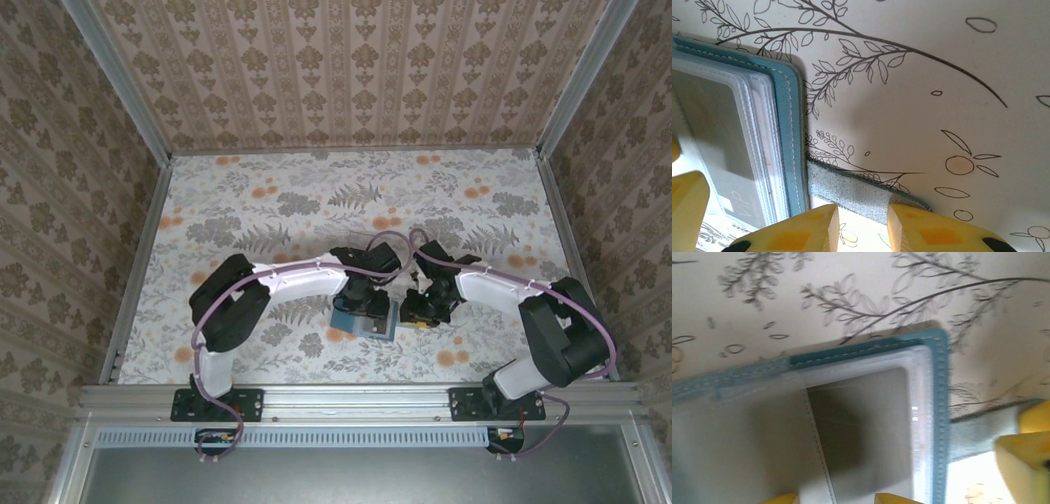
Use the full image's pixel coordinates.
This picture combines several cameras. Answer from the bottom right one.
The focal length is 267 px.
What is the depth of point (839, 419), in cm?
9.8
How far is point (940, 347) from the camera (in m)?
0.098
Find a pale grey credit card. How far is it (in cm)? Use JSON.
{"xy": [867, 426], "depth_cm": 10.2}
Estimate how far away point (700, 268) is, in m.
0.073
